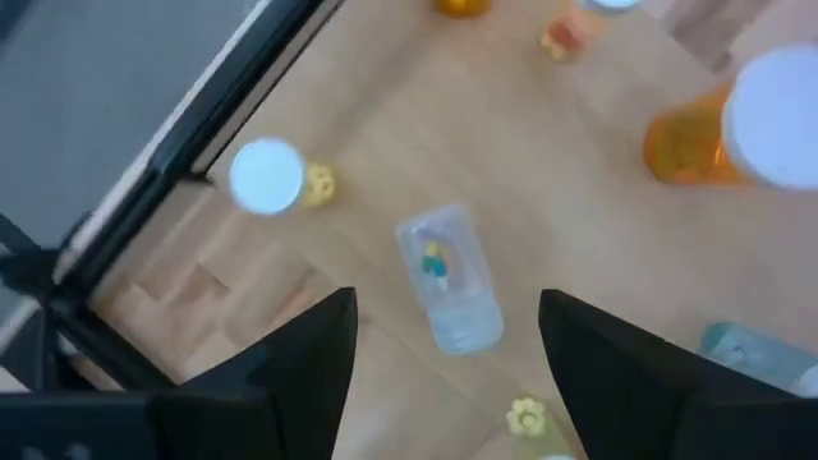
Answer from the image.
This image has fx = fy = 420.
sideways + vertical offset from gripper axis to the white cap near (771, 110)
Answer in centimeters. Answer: In the end effector's frame, pointing the fingers straight at the white cap near (771, 110) calls for a shift of 10.2 cm to the right and 4.8 cm up.
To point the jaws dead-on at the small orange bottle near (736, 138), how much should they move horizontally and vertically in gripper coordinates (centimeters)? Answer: Shift 9.3 cm to the right and 3.9 cm up.
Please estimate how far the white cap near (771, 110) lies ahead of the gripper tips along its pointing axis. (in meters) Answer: Close to 0.038 m.
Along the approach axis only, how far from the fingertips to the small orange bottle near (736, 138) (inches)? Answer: Roughly 1.4 in.
